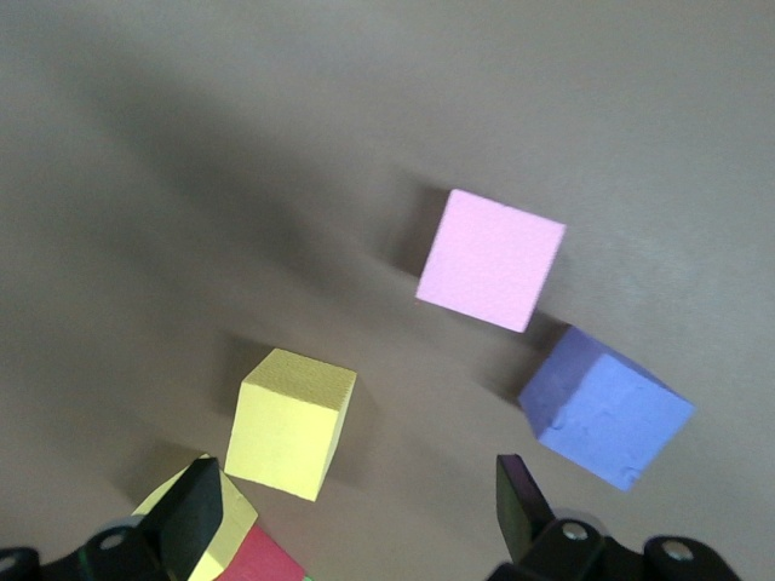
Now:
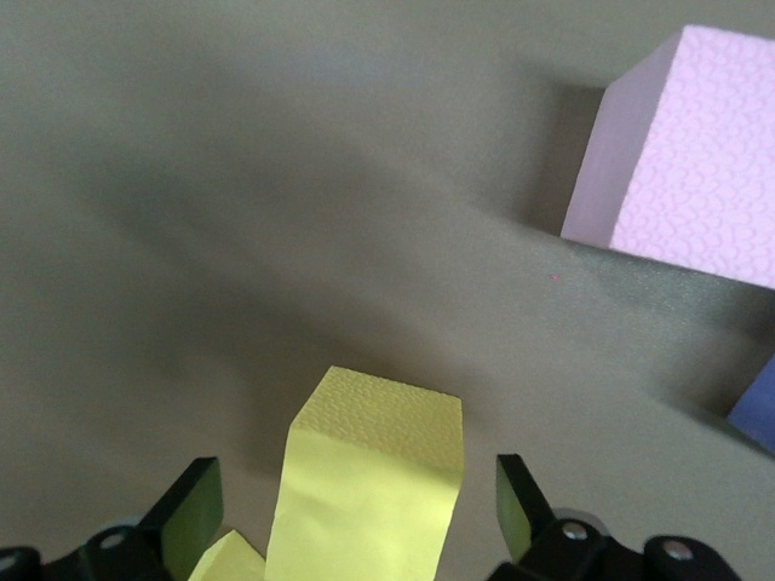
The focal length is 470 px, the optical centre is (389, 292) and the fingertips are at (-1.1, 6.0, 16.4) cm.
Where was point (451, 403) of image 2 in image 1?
[348, 375]
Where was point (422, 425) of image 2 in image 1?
[323, 385]
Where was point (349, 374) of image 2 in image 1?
[285, 354]
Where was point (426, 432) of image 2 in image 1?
[325, 389]
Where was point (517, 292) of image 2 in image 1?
[397, 311]
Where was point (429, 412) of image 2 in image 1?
[331, 378]
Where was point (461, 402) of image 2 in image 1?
[357, 375]
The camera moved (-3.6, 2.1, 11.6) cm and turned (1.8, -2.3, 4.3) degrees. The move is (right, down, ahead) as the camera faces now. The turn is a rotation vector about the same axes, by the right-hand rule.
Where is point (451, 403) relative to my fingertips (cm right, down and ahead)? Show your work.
Match in image 1: (348, 375)
Lens distortion: small
Corrected for the turn = (348, 375) rotated by (-1.8, 2.3, -4.3) degrees = (374, 392)
Parallax in x = 374 - 451 = -77 px
Pixels from centre = 374 - 389 = -15 px
Depth = (focal length * move right - pixels from centre * move ahead) / parallax = (470 * (-3.6) - (-15) * 11.6) / (-77) = (-1692 - (-174)) / (-77) = -1518 / (-77) = 19.7 cm
Right of the camera = (x - centre x) * depth / focal length = (451 - 389) * 19.7 / 470 = 2.6 cm
Down from the camera = (y - centre y) * depth / focal length = (403 - 292) * 19.7 / 470 = 4.7 cm
Offset = (right, down, depth) - fingertips = (2.6, 4.7, 19.7) - (-1.1, 6.0, 16.4) = (3.7, -1.3, 3.3) cm
Between the fingers? no
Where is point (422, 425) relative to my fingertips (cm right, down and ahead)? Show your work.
Match in image 1: (323, 385)
Lens distortion: small
Corrected for the turn = (323, 385) rotated by (-1.8, 2.3, -4.3) degrees = (349, 404)
Parallax in x = 349 - 422 = -73 px
Pixels from centre = 349 - 389 = -40 px
Depth = (focal length * move right - pixels from centre * move ahead) / parallax = (470 * (-3.6) - (-40) * 11.6) / (-73) = (-1692 - (-464)) / (-73) = -1228 / (-73) = 16.8 cm
Right of the camera = (x - centre x) * depth / focal length = (422 - 389) * 16.8 / 470 = 1.2 cm
Down from the camera = (y - centre y) * depth / focal length = (425 - 292) * 16.8 / 470 = 4.8 cm
Offset = (right, down, depth) - fingertips = (1.2, 4.8, 16.8) - (-1.1, 6.0, 16.4) = (2.3, -1.2, 0.4) cm
Between the fingers? maybe
